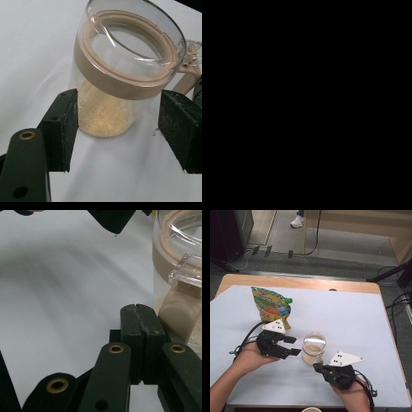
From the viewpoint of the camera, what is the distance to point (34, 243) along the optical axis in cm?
31.6

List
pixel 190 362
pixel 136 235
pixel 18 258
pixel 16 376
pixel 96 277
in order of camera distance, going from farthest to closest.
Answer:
pixel 18 258
pixel 136 235
pixel 96 277
pixel 16 376
pixel 190 362

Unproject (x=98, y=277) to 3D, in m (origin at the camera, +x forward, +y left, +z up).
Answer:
(0.237, 0.003, 0.044)

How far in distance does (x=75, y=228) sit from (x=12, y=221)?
14.2 cm

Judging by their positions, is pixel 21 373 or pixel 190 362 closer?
pixel 190 362

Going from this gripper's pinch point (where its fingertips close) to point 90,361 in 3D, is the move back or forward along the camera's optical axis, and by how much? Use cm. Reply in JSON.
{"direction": "forward", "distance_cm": 6.4}

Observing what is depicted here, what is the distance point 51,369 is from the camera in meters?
0.180

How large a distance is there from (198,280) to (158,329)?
26 millimetres

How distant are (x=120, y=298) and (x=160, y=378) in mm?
142

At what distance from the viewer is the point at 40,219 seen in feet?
1.164

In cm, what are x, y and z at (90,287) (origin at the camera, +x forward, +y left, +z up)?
(23.0, 1.2, 2.9)

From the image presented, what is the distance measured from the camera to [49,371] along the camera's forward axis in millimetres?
180

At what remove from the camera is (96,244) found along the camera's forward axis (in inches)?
10.98

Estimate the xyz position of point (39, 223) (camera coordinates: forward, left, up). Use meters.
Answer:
(0.350, 0.113, 0.162)

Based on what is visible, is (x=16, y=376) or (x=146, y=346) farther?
(x=16, y=376)

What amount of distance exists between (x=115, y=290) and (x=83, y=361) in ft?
0.293

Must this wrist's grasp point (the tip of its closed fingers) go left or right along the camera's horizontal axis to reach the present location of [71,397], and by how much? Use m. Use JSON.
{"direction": "left", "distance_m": 0.029}

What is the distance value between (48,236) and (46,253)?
44 mm

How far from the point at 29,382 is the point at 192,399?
167 millimetres

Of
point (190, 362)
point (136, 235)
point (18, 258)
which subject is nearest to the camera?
point (190, 362)

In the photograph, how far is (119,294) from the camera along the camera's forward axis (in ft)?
0.697

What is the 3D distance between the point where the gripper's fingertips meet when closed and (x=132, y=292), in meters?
0.104

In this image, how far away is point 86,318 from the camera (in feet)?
0.672

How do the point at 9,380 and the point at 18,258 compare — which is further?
the point at 18,258

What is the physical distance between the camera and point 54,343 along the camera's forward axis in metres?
0.197

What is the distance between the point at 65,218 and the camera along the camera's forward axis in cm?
34.0

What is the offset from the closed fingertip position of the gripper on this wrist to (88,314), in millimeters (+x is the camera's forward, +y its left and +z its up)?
(96, 35, 2)
